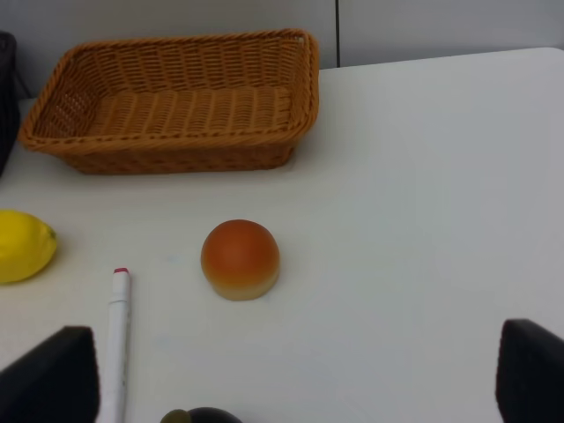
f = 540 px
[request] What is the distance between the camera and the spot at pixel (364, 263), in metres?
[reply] 0.458 m
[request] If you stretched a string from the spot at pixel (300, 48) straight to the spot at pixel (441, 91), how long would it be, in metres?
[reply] 0.166 m
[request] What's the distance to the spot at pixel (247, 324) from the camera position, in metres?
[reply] 0.427 m
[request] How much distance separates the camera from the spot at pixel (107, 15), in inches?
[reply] 25.5 in
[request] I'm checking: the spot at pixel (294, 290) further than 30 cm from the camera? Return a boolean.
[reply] True
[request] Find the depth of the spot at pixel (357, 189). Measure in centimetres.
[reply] 51.7 cm
